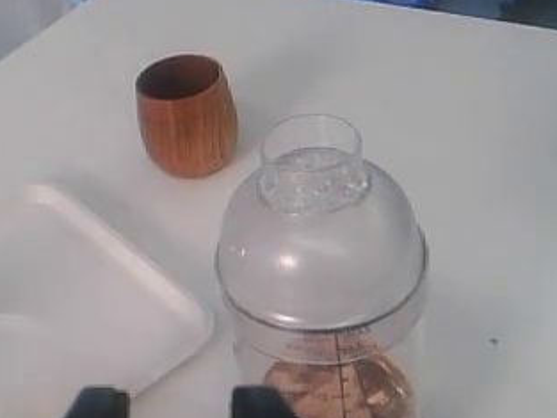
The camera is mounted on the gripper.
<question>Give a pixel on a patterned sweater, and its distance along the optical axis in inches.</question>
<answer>I can't find the patterned sweater in this picture.</answer>
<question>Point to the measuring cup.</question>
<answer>(326, 385)</answer>
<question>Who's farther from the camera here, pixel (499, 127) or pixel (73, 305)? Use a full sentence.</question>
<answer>Of pixel (499, 127) and pixel (73, 305), the camera is farther from pixel (499, 127).</answer>
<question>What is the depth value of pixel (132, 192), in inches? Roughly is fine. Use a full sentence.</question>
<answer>Pixel (132, 192) lies at roughly 26 in from the camera.</answer>
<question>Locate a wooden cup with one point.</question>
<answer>(185, 114)</answer>
